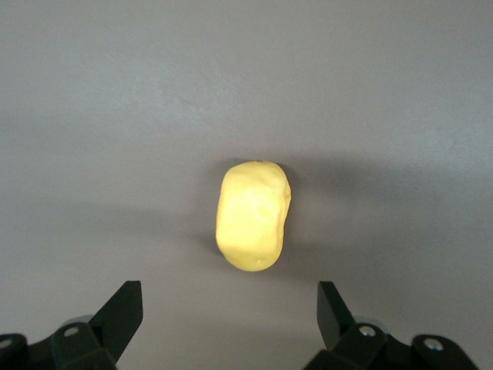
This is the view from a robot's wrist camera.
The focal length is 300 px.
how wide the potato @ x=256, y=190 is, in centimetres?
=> 5.3 centimetres.
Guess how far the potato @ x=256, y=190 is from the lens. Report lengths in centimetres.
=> 22.3 centimetres.
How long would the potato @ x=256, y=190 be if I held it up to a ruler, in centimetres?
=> 8.8 centimetres.
